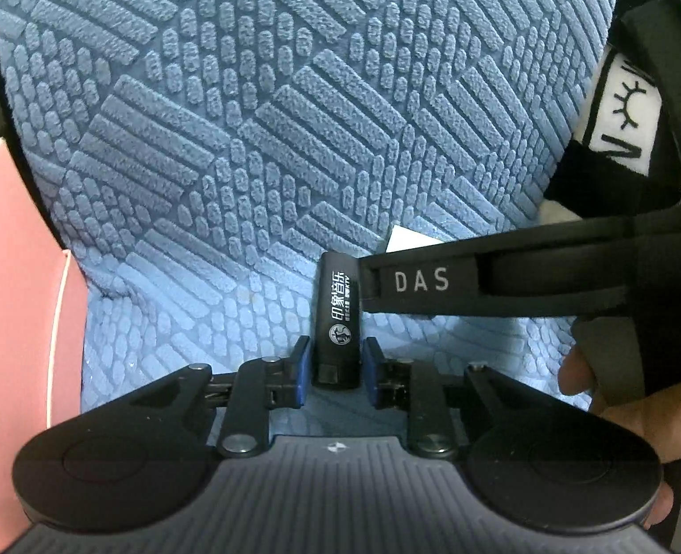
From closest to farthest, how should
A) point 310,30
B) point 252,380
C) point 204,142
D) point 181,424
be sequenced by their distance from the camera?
point 181,424, point 252,380, point 310,30, point 204,142

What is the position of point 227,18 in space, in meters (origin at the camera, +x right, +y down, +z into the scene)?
(-0.046, -0.105, 0.100)

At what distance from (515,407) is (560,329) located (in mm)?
162

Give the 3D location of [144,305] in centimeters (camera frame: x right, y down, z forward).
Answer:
(-11.4, 1.7, 17.1)

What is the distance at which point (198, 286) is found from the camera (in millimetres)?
185

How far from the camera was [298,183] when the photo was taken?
0.559ft

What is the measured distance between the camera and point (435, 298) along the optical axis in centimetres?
8.8

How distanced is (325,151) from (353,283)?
0.07 metres

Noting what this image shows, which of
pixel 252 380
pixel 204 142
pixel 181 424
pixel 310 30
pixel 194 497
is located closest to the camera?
pixel 194 497

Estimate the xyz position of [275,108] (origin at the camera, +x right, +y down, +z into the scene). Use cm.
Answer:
(-3.0, -7.6, 13.7)

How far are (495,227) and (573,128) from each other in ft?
0.34

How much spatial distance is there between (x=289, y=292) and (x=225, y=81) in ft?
0.40

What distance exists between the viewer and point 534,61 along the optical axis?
0.14 meters

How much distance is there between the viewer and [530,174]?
0.21m

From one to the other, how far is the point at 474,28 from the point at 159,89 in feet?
0.51

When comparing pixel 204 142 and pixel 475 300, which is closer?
pixel 475 300

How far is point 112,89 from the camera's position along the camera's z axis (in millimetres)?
103

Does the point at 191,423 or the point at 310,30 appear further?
the point at 310,30

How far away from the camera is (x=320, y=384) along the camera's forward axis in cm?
15.3

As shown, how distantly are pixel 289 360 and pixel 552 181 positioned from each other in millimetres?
250

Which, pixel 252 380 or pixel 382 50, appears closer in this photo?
pixel 252 380

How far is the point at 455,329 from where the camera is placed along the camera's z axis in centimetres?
19.1

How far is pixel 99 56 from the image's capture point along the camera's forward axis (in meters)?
0.09
